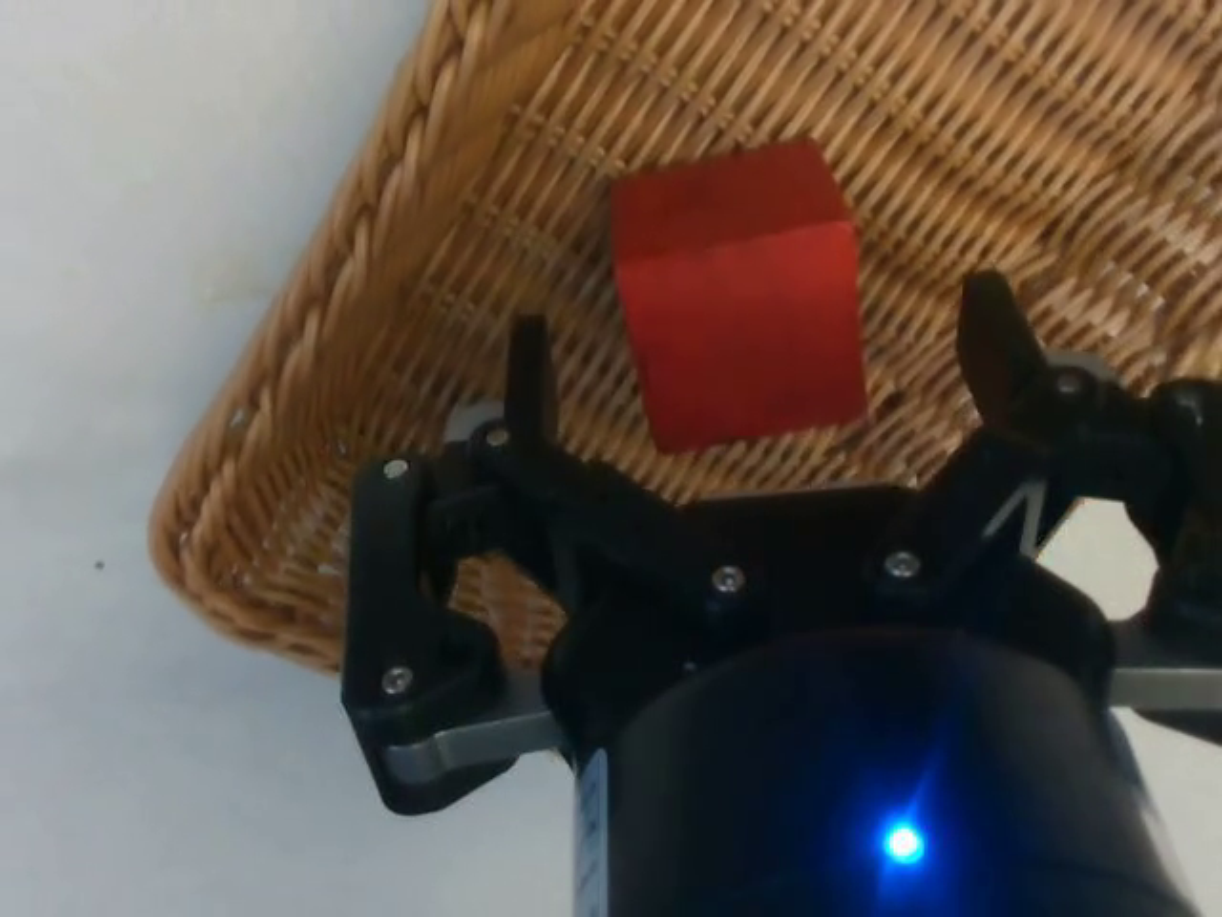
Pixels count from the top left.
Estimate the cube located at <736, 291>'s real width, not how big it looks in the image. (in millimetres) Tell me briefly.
In reality, the cube located at <736, 291> is 48 mm wide.
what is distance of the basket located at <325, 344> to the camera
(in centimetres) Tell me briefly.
The range from the camera to the basket located at <325, 344> is 25.5 cm.
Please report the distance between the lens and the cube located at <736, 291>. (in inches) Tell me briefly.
From the lens, the cube located at <736, 291> is about 9.4 in away.
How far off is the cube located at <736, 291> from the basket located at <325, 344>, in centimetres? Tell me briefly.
The distance from the basket located at <325, 344> to the cube located at <736, 291> is 9.0 cm.
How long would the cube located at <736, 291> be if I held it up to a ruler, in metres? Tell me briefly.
The estimate for the length of the cube located at <736, 291> is 0.067 m.
